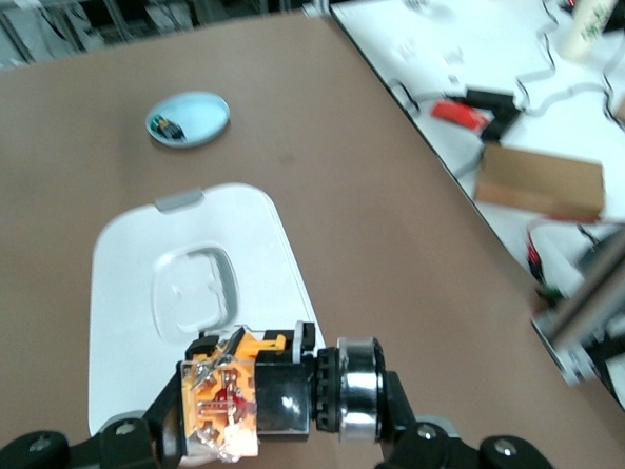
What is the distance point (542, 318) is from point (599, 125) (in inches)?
19.78

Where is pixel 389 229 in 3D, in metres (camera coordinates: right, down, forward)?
(0.131, -0.009, 0.693)

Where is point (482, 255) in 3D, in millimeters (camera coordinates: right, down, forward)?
(270, 34, 643)

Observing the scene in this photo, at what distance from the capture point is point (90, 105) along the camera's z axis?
1010 mm

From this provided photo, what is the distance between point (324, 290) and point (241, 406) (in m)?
0.500

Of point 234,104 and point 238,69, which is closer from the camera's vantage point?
point 234,104

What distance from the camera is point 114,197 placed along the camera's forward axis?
0.795m

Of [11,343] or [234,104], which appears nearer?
[11,343]

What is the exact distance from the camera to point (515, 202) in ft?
2.280

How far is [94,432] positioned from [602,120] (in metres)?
1.015

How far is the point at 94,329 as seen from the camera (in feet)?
1.447

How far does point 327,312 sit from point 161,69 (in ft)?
2.806

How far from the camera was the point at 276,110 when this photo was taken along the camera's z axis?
0.935 meters

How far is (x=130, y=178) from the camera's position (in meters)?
0.827

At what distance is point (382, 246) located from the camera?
0.671 m

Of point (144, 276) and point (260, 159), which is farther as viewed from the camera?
point (260, 159)

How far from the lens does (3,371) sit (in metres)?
0.585
